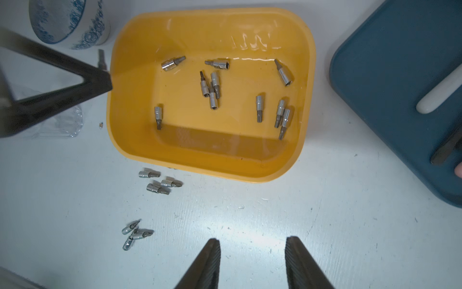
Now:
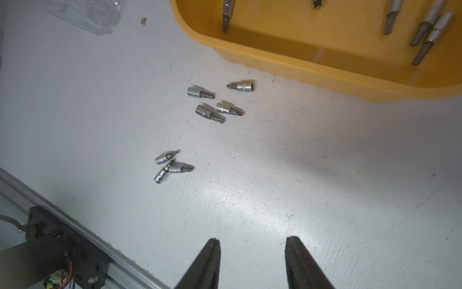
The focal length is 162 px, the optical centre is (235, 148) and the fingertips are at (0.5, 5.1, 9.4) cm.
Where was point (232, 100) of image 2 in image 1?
[173, 175]
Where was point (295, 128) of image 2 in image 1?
[219, 190]
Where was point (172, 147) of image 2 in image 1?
[135, 218]
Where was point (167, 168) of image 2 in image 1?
[132, 236]
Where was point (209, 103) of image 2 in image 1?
[157, 180]
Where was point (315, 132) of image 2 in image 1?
[233, 191]
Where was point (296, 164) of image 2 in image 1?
[225, 216]
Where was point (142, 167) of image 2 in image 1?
[113, 238]
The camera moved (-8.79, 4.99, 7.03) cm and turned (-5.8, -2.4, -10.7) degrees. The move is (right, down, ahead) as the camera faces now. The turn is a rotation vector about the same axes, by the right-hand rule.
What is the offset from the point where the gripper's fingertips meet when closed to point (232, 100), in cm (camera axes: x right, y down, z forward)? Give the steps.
In image 1: (173, 175)
Lens distortion: small
Without the rotation = (173, 175) rotated by (5.8, 2.4, 10.7) degrees = (179, 147)
Parallax in x = 179 − 232 = -53 px
Pixels from centre = 179 − 235 = -56 px
Depth = (focal length × move right − pixels from centre × move ahead) ÷ parallax = (162 × (-8.79) − (-56) × 7.03) ÷ (-53) = (-1423.98 − (-393.68)) ÷ (-53) = -1030.3 ÷ (-53) = 19.4 cm
Right of the camera ≈ -0.4 cm
Down from the camera ≈ -5.4 cm
From the fingertips = (right, down, depth) − fingertips = (-0.4, -5.4, 19.4) − (0.5, 5.1, 9.4) = (-0.9, -10.5, 10.0) cm
Between the fingers? no
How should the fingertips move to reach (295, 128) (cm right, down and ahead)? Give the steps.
In image 1: (219, 190)
Lens distortion: small
Without the rotation = (219, 190) rotated by (5.8, 2.4, 10.7) degrees = (220, 170)
Parallax in x = 220 − 295 = -75 px
Pixels from centre = 220 − 235 = -15 px
Depth = (focal length × move right − pixels from centre × move ahead) ÷ parallax = (162 × (-8.79) − (-15) × 7.03) ÷ (-75) = (-1423.98 − (-105.45)) ÷ (-75) = -1318.53 ÷ (-75) = 17.6 cm
Right of the camera ≈ 6.5 cm
Down from the camera ≈ -2.0 cm
From the fingertips = (right, down, depth) − fingertips = (6.5, -2.0, 17.6) − (0.5, 5.1, 9.4) = (6.0, -7.1, 8.2) cm
Between the fingers? no
